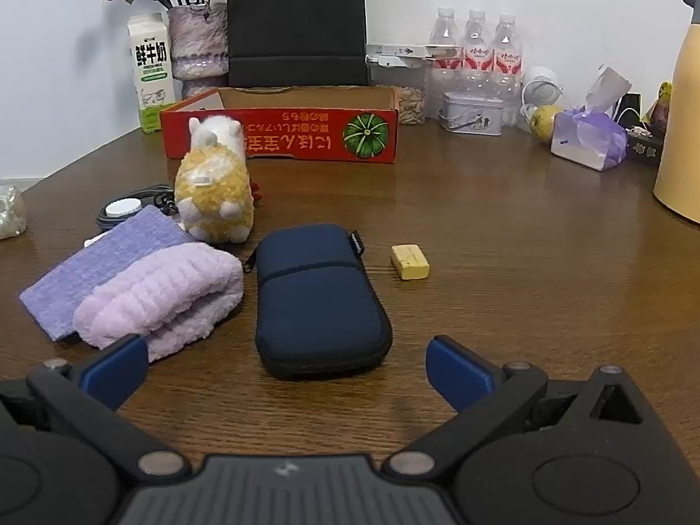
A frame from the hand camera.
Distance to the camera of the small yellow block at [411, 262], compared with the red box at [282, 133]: closer.
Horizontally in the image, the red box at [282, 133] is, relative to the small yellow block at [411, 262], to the left.
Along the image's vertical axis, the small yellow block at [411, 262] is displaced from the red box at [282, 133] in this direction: down.
